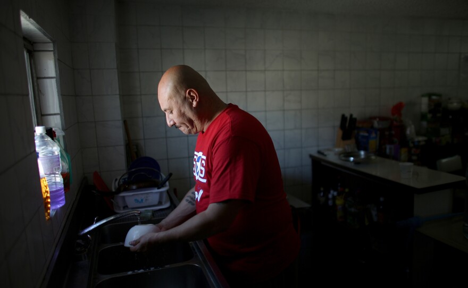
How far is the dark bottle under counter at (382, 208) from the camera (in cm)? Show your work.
Endpoints: (381, 196), (381, 223)
Actual span ≈ 19.7 cm
Span in pixels = 223 - 196 = 27 px
Focal length ≈ 310 px
Depth = focal length * actual span / span in pixels = 310 * 19.7 / 27 = 226.2 cm
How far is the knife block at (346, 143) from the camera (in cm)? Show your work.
Endpoints: (339, 127), (339, 148)
Actual span ≈ 19.5 cm
Span in pixels = 148 - 127 = 21 px
Depth = focal length * actual span / span in pixels = 310 * 19.5 / 21 = 287.9 cm
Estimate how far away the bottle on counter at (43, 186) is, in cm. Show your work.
Endpoints: (37, 152), (46, 220)
Actual span ≈ 21.0 cm
Span in pixels = sqrt((46 - 37)^2 + (220 - 152)^2) = 69 px
Depth = focal length * actual span / span in pixels = 310 * 21.0 / 69 = 94.3 cm
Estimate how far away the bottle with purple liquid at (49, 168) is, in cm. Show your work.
Endpoints: (43, 126), (59, 208)
Actual span ≈ 28.5 cm
Span in pixels = sqrt((59 - 43)^2 + (208 - 126)^2) = 84 px
Depth = focal length * actual span / span in pixels = 310 * 28.5 / 84 = 105.2 cm
